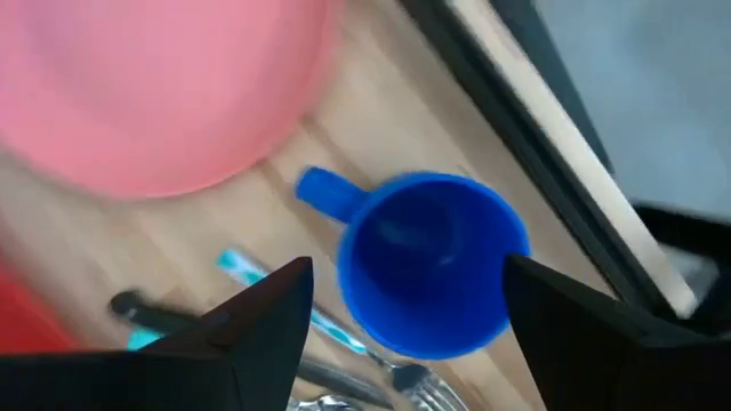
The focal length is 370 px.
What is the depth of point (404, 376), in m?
0.27
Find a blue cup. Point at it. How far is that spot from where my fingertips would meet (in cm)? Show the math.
Where the fingertips would meet: pixel (407, 268), depth ≈ 10.9 cm
Blue cup: pixel (428, 263), depth ≈ 25.1 cm
Forward = object depth − fingertip depth = 25.1 − 10.9 = 14.2 cm
Right of the fingertips ≈ 2.8 cm
Down from the fingertips ≈ 2.1 cm
Distance = √(forward² + right² + down²) = √(14.2² + 2.8² + 2.1²) = 14.6 cm
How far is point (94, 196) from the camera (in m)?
0.25
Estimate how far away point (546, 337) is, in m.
0.08
